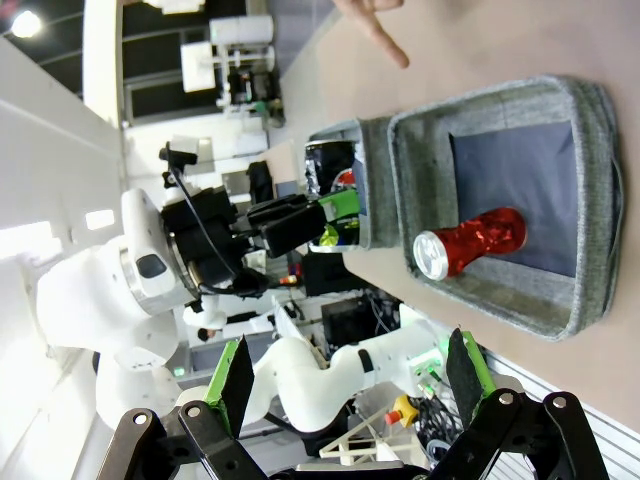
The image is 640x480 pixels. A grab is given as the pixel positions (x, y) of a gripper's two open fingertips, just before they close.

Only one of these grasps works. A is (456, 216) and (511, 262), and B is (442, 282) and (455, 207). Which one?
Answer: B

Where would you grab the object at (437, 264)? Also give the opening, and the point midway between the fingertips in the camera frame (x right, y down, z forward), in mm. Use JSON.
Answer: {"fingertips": [[445, 216], [460, 283]], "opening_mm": 70, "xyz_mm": [139, 2, 357]}

